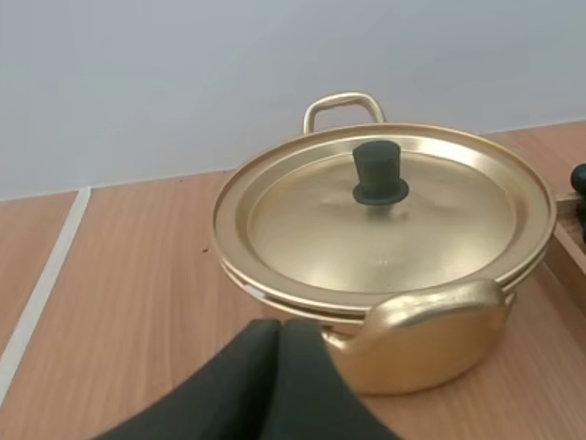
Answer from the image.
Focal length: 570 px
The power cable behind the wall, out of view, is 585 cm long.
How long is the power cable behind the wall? 585 cm
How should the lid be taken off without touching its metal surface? Grip the dark knob in the middle of the lid and lift it straight up.
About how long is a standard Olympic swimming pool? An Olympic swimming pool is 50 metres long.
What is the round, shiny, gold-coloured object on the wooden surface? A pot with a lid
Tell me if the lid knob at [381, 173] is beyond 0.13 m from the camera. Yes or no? Yes
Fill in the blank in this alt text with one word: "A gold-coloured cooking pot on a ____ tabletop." Wooden
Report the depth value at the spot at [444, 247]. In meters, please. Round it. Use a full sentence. The distance from the camera to the spot at [444, 247] is 0.25 m.
